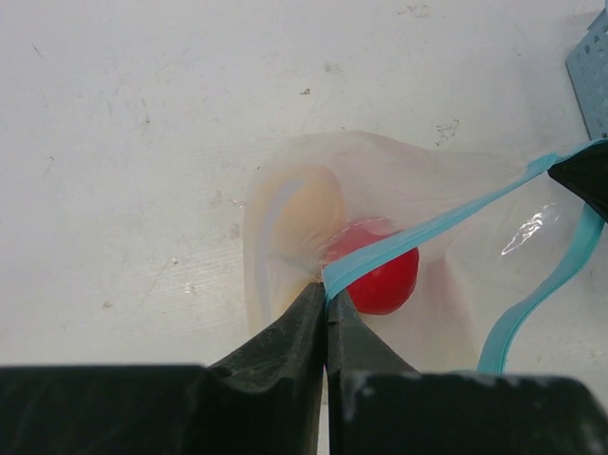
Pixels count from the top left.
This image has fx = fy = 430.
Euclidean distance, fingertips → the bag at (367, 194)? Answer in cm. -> 28.9 cm.
